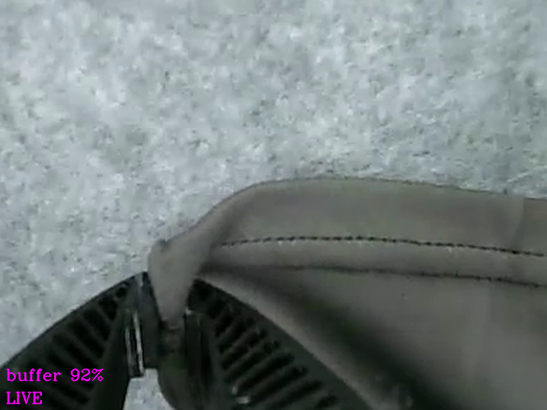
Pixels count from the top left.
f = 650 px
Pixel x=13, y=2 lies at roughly 119 mm from the camera.
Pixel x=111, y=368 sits 104 mm from the camera.
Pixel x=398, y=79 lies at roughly 137 mm from the camera.
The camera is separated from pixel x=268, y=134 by 136 mm.
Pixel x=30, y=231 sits 135 mm from the camera.
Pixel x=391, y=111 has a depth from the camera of 139 mm.
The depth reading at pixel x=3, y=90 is 125 mm.
